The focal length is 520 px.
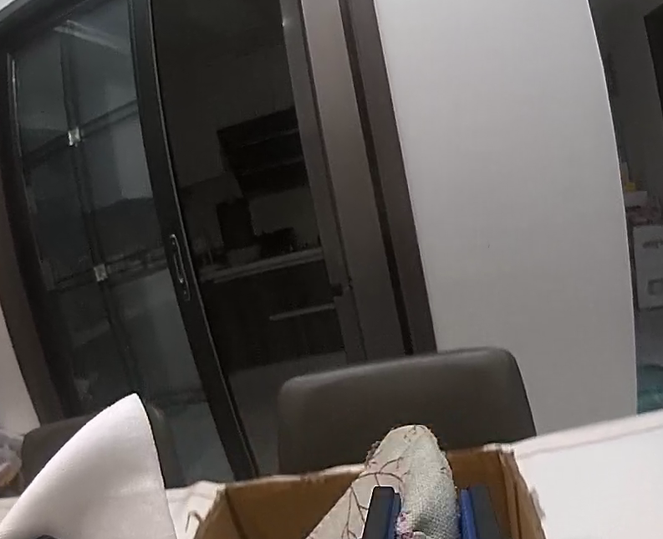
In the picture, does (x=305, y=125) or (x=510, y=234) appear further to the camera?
(x=305, y=125)

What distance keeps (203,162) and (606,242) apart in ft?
10.000

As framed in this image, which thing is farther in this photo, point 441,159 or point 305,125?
point 305,125

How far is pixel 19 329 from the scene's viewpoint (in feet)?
5.791

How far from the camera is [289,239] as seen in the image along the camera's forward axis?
12.659 ft

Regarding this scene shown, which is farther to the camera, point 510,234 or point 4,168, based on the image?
point 4,168

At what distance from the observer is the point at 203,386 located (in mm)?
1699

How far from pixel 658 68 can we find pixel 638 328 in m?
1.823

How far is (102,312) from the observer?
5.821ft

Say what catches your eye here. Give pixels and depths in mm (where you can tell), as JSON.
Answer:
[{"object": "white cloth", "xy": [103, 501], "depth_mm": 164}, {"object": "box", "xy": [227, 526], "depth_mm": 371}, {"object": "beige fabric pouch", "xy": [420, 517]}]

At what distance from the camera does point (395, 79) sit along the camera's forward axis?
134.5 centimetres

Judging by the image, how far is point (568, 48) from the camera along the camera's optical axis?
123.1 centimetres

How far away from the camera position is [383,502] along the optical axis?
104 millimetres

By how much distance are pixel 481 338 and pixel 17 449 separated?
1780 mm

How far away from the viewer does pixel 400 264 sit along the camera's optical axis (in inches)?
56.10

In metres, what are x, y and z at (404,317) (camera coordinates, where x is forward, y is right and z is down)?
(1.482, 0.211, 0.139)

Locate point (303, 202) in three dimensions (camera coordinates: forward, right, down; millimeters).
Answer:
(3835, -212, -503)

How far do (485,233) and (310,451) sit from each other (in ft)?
2.822
